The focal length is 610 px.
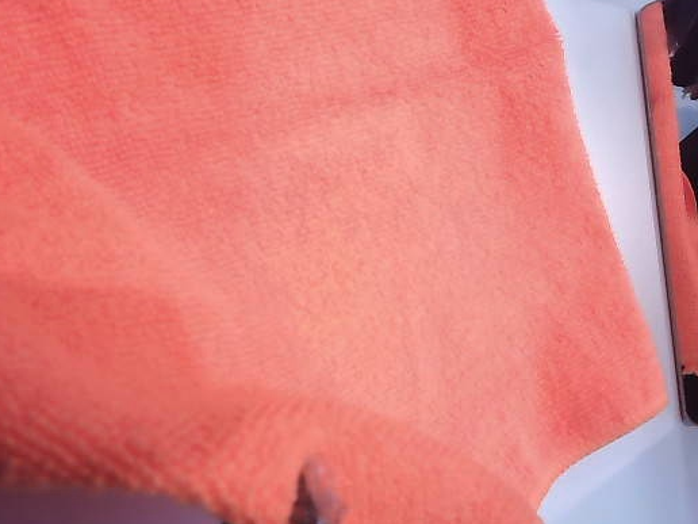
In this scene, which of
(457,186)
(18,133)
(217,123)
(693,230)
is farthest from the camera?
(693,230)

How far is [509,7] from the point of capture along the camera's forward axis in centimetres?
24.0

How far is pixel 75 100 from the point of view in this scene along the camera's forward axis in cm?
15.9

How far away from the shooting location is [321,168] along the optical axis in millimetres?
196

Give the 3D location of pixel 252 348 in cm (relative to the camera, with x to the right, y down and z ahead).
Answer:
(-2.8, 2.5, 17.5)

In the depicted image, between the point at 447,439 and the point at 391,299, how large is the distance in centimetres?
5.1

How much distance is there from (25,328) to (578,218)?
0.20 metres

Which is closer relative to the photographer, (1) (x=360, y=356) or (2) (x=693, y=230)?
(1) (x=360, y=356)

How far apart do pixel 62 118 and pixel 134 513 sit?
0.333ft

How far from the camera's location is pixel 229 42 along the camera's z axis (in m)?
0.18

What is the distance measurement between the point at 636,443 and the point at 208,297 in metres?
0.21

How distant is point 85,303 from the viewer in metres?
0.14

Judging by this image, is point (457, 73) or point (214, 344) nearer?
point (214, 344)

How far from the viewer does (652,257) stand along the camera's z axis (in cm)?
28.6

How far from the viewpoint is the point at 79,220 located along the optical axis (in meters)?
0.15

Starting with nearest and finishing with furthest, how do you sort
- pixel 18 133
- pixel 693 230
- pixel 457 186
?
pixel 18 133 → pixel 457 186 → pixel 693 230

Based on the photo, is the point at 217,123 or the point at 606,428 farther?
the point at 606,428

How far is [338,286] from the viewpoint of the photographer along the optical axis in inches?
7.71

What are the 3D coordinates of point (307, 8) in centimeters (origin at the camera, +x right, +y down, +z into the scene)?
(-1.3, -8.2, 19.8)

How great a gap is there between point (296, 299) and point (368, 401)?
41 mm

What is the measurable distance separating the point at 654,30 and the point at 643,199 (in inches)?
3.05

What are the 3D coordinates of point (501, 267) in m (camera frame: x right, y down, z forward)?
(0.057, 0.002, 0.232)

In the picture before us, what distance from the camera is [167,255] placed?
0.540 ft
